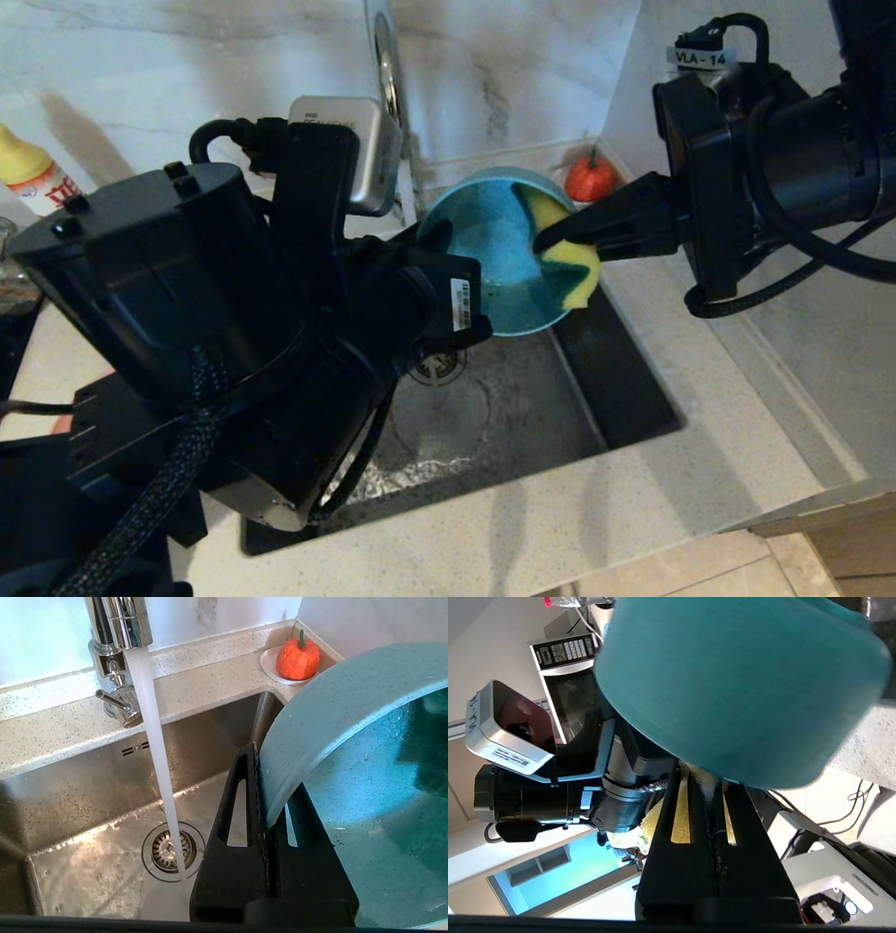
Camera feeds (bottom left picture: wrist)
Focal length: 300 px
Which of the surface at <80, 880> or the tap @ <119, 625> is the shorter distance from the camera?
[1] the tap @ <119, 625>
[2] the surface at <80, 880>
1
Out of the surface at <347, 616> and the surface at <113, 697>, which one is the farther away?
[1] the surface at <113, 697>
[2] the surface at <347, 616>
2
When you look at this picture and think about how far things are from the camera, which would you say is nearer, the surface at <104, 839> or the surface at <86, 777>?
[1] the surface at <86, 777>
[2] the surface at <104, 839>
1
Is the surface at <225, 734> in excess of 400 mm from the lens?
[1] No
[2] Yes
2
